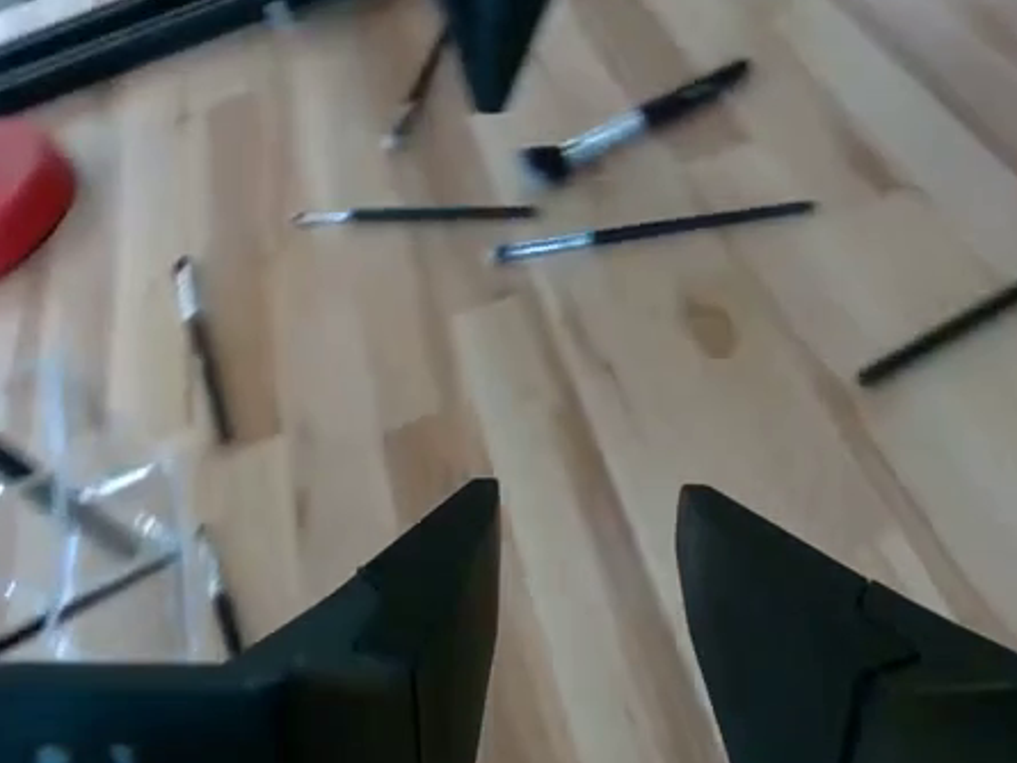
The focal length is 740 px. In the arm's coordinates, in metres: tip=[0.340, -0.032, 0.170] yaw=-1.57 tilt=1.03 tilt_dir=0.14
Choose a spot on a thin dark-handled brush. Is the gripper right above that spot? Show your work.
Thin dark-handled brush: at (572, 241)
Where the gripper would land: (690, 759)
Gap right in the image ≈ -0.026 m
Gap up in the image ≈ 0.229 m
Image right, in the arm's axes = (cos(yaw), sin(yaw)) = (cos(-1.57), sin(-1.57)) = (0.001, -1.000)
Image up, in the arm's axes = (-sin(yaw), cos(yaw)) = (1.000, 0.001)
Move = gap right × image right + gap up × image up = -0.026 × (0.001, -1.000) + 0.229 × (1.000, 0.001) = (0.229, 0.026) m
New position = tip + move = (0.340, -0.032) + (0.229, 0.026) = (0.569, -0.006) m
Length of the move = √(0.229² + 0.026²) = 0.230 m
Lined up (within 0.02 m)? 0.230 ≥ 0.02, so no
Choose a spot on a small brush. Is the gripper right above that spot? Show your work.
Small brush: at (554, 161)
Where the gripper would land: (690, 759)
Gap right in the image ≈ -0.031 m
Gap up in the image ≈ 0.275 m
Image right, in the arm's axes = (cos(yaw), sin(yaw)) = (cos(-1.57), sin(-1.57)) = (0.001, -1.000)
Image up, in the arm's axes = (-sin(yaw), cos(yaw)) = (1.000, 0.001)
Move = gap right × image right + gap up × image up = -0.031 × (0.001, -1.000) + 0.275 × (1.000, 0.001) = (0.275, 0.031) m
New position = tip + move = (0.340, -0.032) + (0.275, 0.031) = (0.615, -0.001) m
Length of the move = √(0.275² + 0.031²) = 0.277 m
Lined up (within 0.02 m)? 0.277 ≥ 0.02, so no
